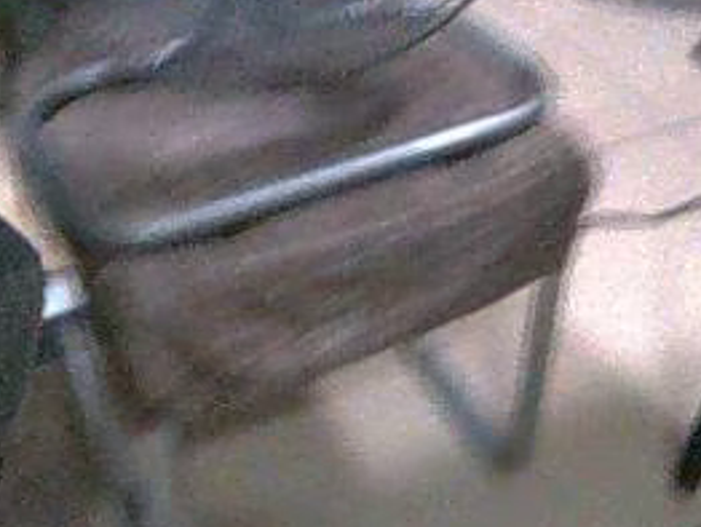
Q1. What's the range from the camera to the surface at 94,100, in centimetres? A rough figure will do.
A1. 85

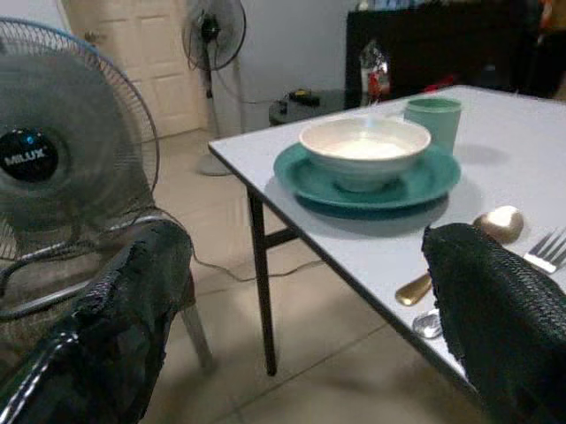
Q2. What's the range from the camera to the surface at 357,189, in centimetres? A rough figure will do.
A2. 43

